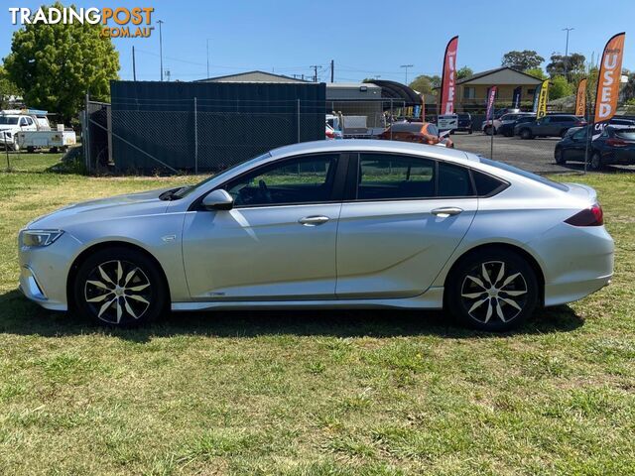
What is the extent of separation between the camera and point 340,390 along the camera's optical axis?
351 cm

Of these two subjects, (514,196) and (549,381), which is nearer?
(549,381)

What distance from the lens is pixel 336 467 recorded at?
2723mm

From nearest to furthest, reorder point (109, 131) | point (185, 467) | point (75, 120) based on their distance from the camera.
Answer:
point (185, 467), point (109, 131), point (75, 120)

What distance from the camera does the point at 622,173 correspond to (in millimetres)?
17234

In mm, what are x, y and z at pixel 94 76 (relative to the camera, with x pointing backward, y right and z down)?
(-41188, -16248, -11761)

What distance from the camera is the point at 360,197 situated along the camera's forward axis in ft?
14.7

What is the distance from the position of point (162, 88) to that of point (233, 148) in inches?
115

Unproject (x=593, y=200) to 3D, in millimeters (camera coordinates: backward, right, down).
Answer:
(-4621, 2261, -305)

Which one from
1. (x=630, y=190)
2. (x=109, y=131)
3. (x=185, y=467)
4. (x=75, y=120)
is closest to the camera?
(x=185, y=467)

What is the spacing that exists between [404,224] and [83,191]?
1146cm

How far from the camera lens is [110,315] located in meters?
4.52

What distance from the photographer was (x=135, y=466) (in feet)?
8.96

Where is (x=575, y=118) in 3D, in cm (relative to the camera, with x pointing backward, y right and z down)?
(-3812, 1745, -807)

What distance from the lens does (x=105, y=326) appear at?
14.8 feet

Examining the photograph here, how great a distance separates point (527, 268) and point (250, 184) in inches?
89.7

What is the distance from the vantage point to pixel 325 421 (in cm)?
313

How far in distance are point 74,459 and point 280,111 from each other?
17027 millimetres

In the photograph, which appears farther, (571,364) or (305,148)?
(305,148)

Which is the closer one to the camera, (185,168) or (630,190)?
(630,190)

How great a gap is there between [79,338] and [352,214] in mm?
2301

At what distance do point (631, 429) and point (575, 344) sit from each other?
1267 millimetres

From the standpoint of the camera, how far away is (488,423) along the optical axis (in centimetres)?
309
